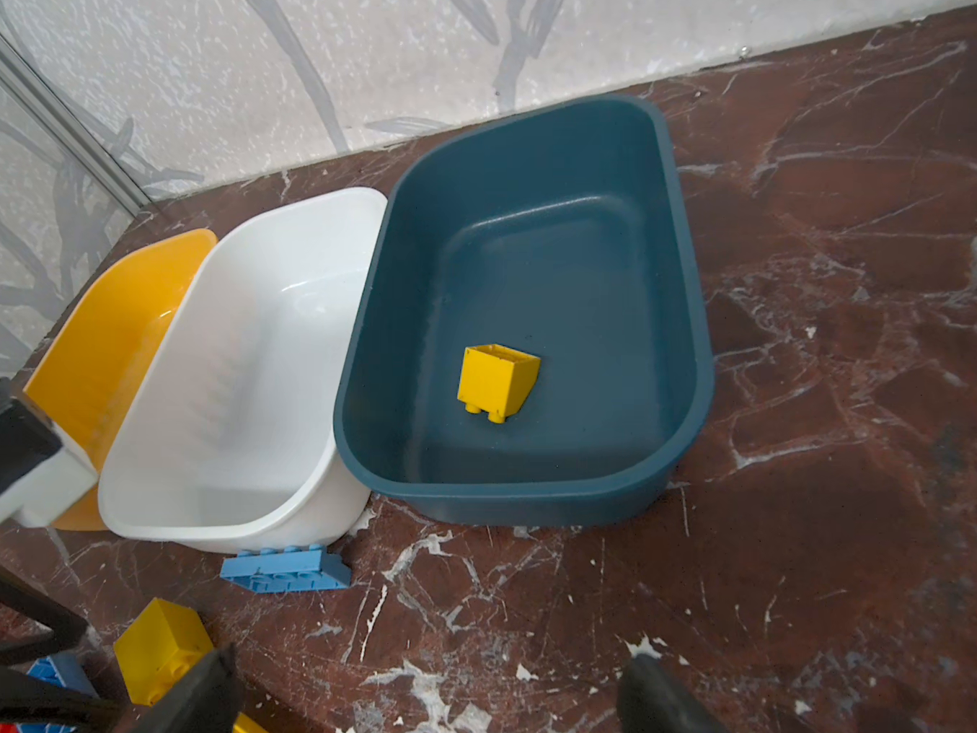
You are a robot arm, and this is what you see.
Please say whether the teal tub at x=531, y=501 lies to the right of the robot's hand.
Yes

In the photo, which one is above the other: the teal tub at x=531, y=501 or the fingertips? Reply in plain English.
The teal tub at x=531, y=501 appears above the fingertips in the photo.

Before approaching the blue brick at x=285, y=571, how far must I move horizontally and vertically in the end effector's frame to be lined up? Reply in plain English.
Go 0.066 meters to the left and 0.099 meters down.

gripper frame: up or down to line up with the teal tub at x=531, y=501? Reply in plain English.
For pointing at the teal tub at x=531, y=501, the required vertical shift in the gripper frame is down.

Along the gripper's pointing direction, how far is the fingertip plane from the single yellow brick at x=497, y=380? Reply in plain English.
It's 0.172 meters.

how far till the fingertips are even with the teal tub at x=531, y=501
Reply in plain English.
The teal tub at x=531, y=501 is 0.084 meters ahead.

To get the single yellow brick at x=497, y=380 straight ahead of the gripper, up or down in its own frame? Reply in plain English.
Go down.

